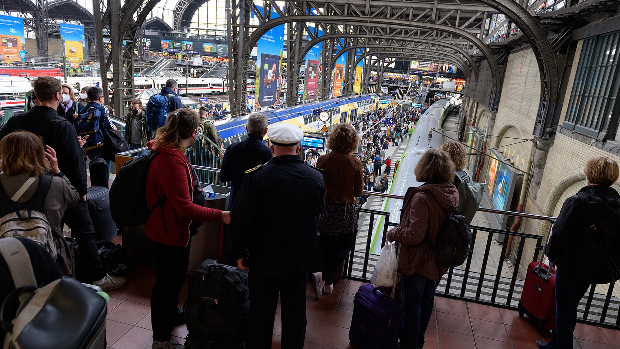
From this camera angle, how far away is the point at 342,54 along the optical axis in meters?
27.3

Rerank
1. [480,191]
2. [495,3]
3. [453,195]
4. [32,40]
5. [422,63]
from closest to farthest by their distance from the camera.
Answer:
[453,195], [480,191], [495,3], [32,40], [422,63]

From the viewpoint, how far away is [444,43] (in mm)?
20812

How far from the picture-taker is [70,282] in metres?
1.42

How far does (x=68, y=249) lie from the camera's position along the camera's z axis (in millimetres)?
2398

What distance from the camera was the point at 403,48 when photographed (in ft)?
98.2

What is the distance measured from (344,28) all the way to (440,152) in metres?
25.4

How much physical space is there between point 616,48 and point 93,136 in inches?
341

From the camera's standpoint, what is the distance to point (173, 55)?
50.1 m

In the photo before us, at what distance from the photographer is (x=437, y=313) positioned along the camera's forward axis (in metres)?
3.34

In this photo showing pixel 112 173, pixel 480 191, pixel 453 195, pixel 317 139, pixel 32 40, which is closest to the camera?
pixel 453 195

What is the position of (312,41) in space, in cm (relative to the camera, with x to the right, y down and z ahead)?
(14, -675, 1936)

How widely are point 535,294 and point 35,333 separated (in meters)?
3.42

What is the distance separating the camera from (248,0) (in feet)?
43.2

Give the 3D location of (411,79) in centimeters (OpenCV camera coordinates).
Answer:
(1912, -1797, 7194)

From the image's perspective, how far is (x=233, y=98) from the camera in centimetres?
1409

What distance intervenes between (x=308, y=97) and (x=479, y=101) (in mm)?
9731

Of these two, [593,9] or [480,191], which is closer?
[480,191]

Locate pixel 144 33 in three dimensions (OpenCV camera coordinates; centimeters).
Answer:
(-2116, -1806, 4894)

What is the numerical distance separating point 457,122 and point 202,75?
86.1ft

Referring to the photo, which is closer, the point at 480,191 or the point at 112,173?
the point at 480,191

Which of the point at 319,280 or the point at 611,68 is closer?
the point at 319,280

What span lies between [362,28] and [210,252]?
2556 cm
